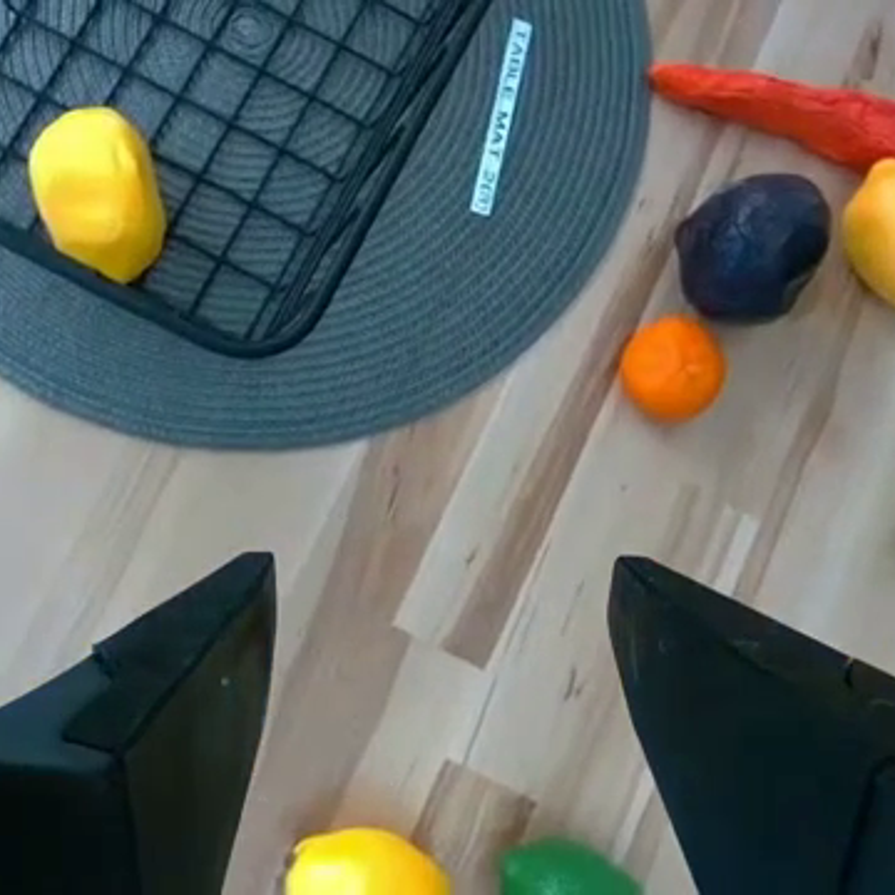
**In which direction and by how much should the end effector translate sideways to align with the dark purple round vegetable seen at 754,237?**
14 centimeters right

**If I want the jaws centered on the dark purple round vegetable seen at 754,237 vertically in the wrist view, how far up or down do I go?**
3 centimeters up

